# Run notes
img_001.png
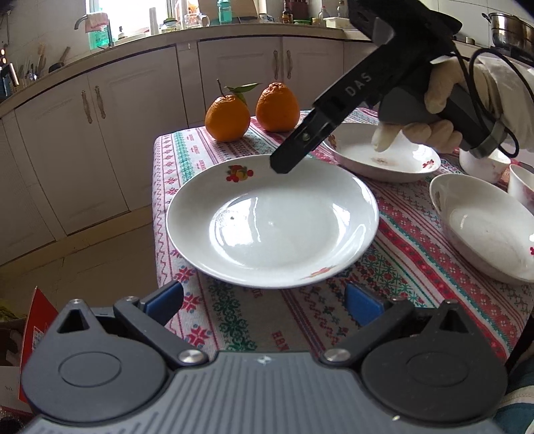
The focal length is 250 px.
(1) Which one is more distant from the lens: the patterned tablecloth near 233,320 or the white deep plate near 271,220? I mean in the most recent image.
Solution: The white deep plate.
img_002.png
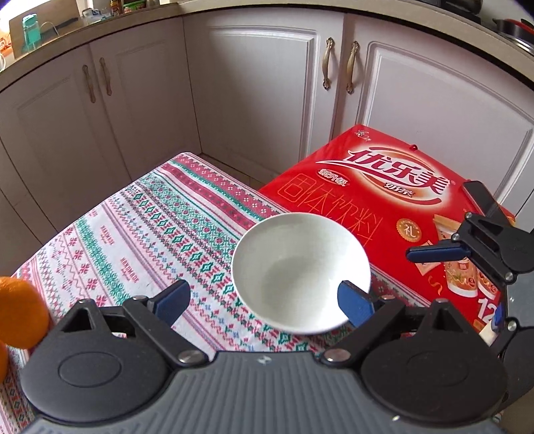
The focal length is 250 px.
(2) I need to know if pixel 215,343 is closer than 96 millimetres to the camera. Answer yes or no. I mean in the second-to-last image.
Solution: No.
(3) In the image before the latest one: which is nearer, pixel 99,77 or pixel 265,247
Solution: Pixel 265,247.
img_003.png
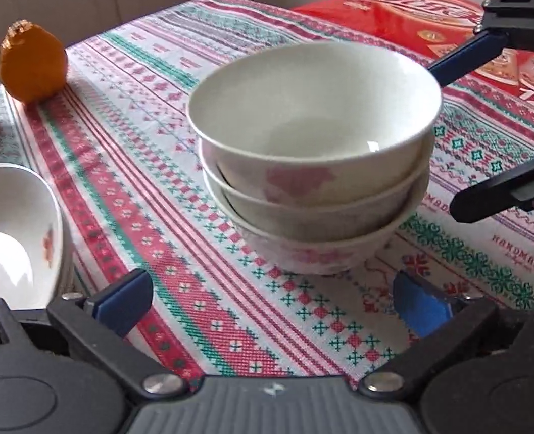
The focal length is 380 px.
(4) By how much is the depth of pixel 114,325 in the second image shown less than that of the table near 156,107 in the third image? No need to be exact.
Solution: 236 millimetres.
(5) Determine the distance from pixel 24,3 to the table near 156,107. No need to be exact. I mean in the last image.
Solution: 823 millimetres.
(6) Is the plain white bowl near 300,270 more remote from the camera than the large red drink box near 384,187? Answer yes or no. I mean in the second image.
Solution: No.
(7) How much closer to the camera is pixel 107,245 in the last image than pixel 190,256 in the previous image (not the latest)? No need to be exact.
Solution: 38 millimetres.
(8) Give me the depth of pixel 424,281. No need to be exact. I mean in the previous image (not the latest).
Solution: 247 millimetres.
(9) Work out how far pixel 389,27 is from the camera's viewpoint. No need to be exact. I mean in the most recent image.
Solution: 440 millimetres.
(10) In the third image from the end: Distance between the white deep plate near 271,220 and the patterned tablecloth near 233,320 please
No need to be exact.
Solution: 104 millimetres.
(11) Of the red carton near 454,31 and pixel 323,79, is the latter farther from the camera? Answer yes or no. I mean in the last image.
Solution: No.
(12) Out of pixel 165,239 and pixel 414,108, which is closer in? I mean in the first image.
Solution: Pixel 414,108.
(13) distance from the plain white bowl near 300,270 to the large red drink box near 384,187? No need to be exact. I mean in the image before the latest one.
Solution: 212 millimetres.
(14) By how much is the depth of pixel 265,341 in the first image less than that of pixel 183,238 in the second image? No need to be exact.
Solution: 131 millimetres.
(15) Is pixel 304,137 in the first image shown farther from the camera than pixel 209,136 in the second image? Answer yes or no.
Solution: No.
